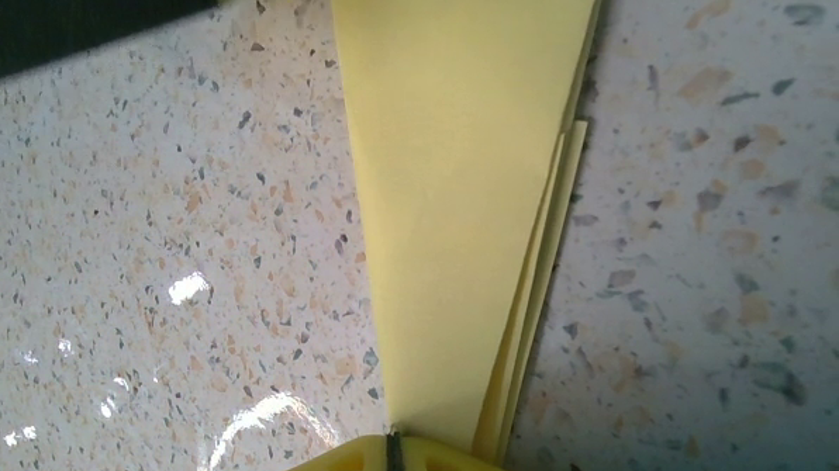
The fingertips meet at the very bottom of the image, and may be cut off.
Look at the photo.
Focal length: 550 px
Where's the yellow paper at (465,16) relative to you, gripper frame, all three ways? Reply in plain English.
Roughly 0.9 centimeters to the right, 6.9 centimeters up and 2.0 centimeters forward.
